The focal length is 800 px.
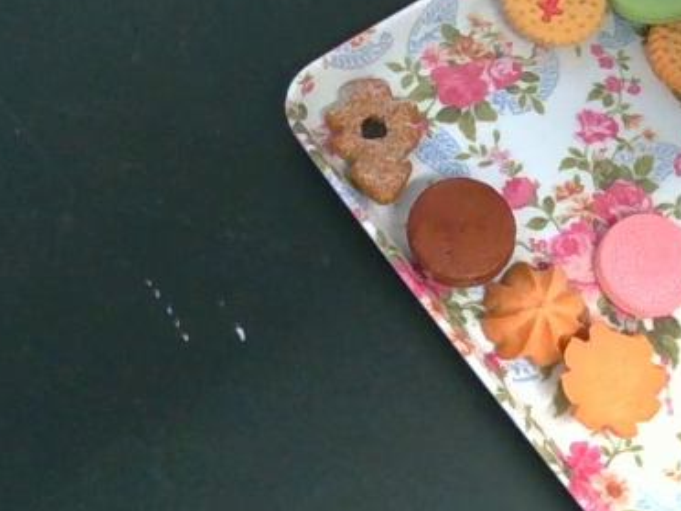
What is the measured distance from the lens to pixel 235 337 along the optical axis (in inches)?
12.93

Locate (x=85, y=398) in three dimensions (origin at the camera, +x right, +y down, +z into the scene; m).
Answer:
(-0.092, 0.053, 0.324)

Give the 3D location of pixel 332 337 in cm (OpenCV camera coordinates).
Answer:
(-0.2, 3.3, 32.6)

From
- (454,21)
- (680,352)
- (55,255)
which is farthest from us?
(454,21)

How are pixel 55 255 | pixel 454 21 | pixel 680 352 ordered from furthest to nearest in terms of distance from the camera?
1. pixel 454 21
2. pixel 55 255
3. pixel 680 352

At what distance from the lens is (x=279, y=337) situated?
327mm

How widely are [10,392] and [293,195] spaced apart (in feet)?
0.418

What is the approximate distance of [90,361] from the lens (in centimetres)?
32.8

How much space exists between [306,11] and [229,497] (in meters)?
0.210

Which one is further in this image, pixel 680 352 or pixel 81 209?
pixel 81 209

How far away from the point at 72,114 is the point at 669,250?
25.6 cm

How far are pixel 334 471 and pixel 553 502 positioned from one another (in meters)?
0.086

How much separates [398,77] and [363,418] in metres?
0.149

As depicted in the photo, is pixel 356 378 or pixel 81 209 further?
pixel 81 209

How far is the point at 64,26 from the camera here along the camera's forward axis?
37.2 centimetres

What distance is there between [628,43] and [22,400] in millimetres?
295

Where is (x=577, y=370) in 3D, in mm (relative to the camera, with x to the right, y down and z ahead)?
(92, 45, 300)

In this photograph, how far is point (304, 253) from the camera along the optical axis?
13.28 inches

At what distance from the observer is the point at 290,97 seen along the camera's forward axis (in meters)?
0.339

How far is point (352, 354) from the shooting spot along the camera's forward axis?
1.064ft

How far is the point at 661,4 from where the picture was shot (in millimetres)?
346

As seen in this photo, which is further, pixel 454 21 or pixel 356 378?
pixel 454 21

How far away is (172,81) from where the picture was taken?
363mm
